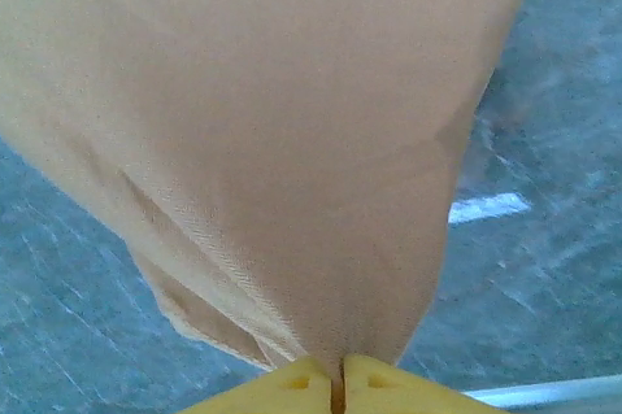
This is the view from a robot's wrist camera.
From the viewpoint of this photo, the cloth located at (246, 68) is 15 cm away.
Measured against the claw, the cloth lies left.
